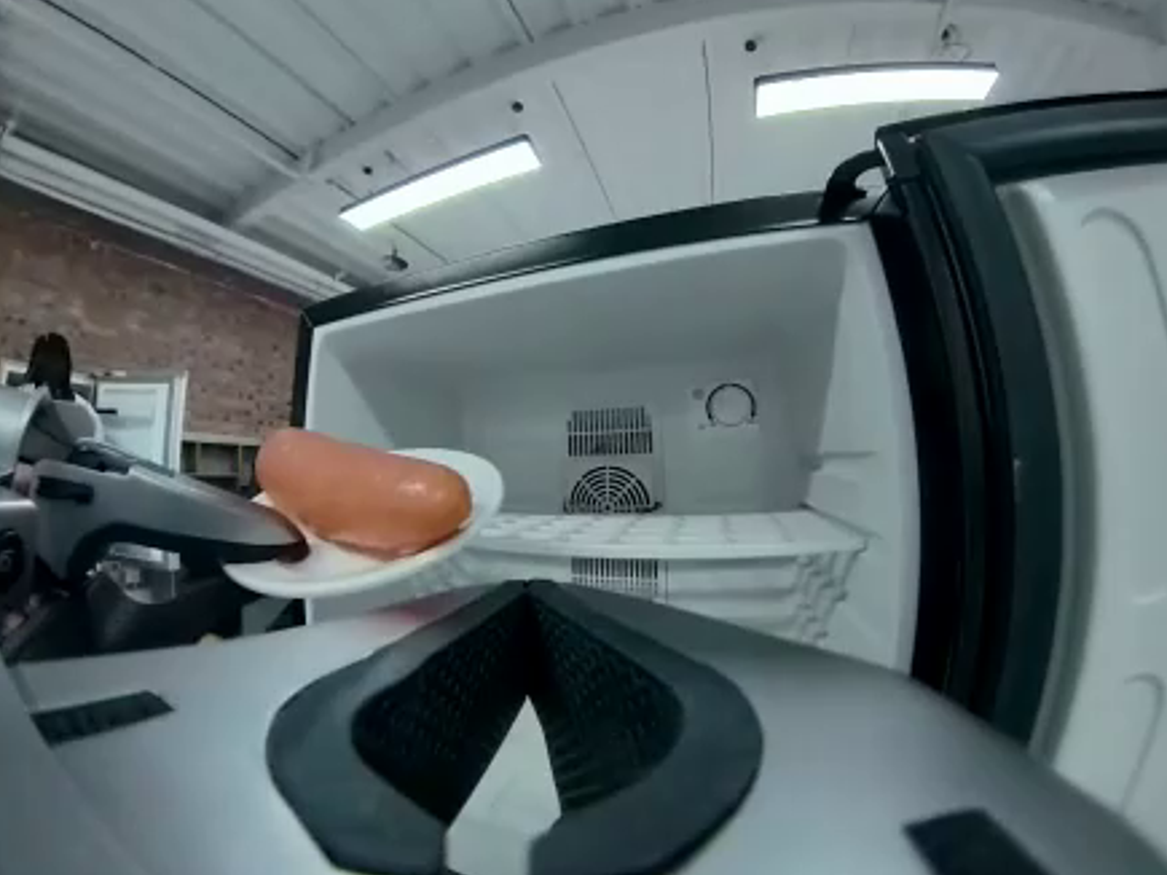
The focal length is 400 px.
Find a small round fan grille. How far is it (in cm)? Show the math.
Location: (610, 487)
Edges: (571, 491), (644, 487)
Size in the image = √((644 - 571)² + (491 - 487)²) = 73 px
Physical size ≈ 7.2 cm
Depth = focal length × physical size / size in the image = 400 × 7.2 / 73 = 39.5 cm
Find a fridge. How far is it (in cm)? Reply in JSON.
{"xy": [902, 487], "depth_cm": 14.1}
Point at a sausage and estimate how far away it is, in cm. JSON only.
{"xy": [352, 516], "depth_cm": 15.6}
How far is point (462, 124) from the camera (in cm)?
192.7
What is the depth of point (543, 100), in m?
1.795
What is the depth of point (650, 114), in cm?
188.2
